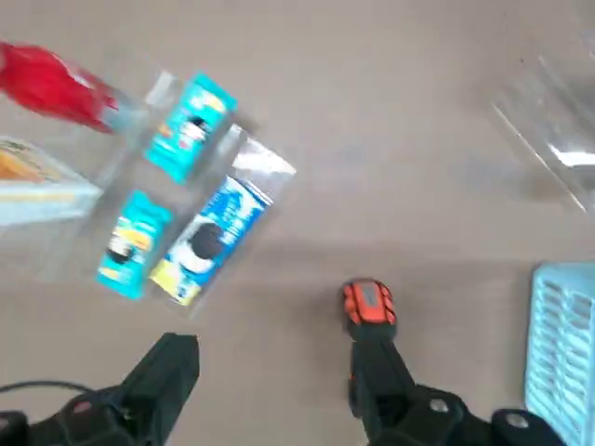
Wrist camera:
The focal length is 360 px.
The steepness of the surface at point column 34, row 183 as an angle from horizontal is 89°.
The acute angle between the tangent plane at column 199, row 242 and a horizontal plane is 4°.
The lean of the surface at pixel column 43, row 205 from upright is 1°.
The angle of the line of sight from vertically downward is 6°.
